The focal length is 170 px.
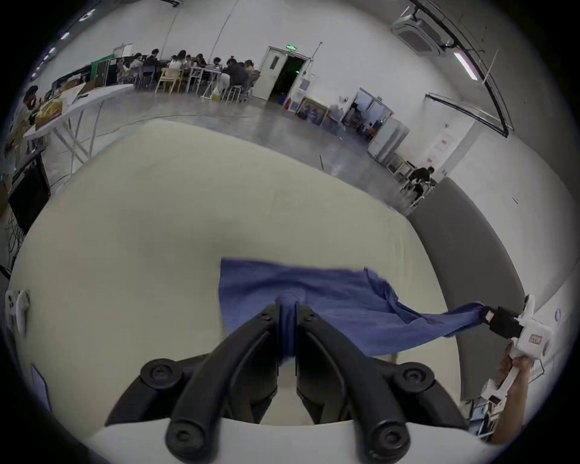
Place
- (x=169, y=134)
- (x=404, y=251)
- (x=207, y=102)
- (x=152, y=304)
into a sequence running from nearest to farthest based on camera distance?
(x=152, y=304), (x=169, y=134), (x=404, y=251), (x=207, y=102)

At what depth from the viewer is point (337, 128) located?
16.683ft

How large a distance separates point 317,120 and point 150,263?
6342 millimetres

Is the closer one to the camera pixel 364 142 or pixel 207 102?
pixel 207 102

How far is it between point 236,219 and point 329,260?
12.22 inches

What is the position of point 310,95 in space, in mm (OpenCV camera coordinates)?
(742, -4949, 4870)

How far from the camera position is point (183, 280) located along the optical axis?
0.314 m

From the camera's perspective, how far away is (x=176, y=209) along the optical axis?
41.2 centimetres

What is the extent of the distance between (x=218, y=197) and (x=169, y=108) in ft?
10.275

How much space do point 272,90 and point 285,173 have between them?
6.878 m

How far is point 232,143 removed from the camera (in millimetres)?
777

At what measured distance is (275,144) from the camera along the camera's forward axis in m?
2.359

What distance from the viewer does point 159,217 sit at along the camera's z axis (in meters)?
0.372

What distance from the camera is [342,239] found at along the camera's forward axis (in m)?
0.627

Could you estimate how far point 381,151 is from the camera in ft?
17.561

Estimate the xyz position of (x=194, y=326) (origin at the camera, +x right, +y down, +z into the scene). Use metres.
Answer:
(-0.184, 0.181, 0.268)

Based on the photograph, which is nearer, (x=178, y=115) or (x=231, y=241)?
(x=231, y=241)

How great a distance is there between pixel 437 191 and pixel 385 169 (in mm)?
5475

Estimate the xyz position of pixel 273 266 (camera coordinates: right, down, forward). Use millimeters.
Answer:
(-41, 86, 429)

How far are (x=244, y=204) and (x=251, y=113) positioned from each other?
12.295 feet

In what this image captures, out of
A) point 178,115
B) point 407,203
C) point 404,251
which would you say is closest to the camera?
point 404,251

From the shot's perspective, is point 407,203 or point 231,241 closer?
point 231,241

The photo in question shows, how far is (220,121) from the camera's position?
2209 millimetres
